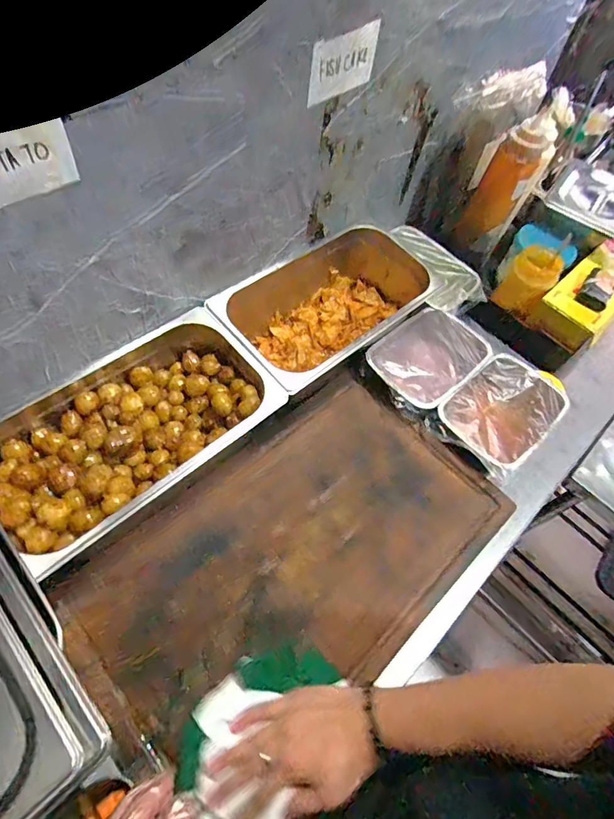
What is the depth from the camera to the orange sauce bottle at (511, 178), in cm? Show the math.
Edge pixels: (548, 114), (463, 244)
Real size across the view ≈ 25.1 cm
Size in pixels = sqrt((548 - 463)^2 + (244 - 114)^2) = 155 px
Focal length ≈ 440 px
Distance from the camera = focal length * real size / size in pixels = 440 * 25.1 / 155 = 71.3 cm
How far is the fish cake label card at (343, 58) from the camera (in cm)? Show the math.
Edge pixels: (379, 19), (308, 108)
Real size across the view ≈ 12.0 cm
Size in pixels = sqrt((379 - 308)^2 + (108 - 19)^2) = 114 px
Distance from the camera = focal length * real size / size in pixels = 440 * 12.0 / 114 = 46.3 cm
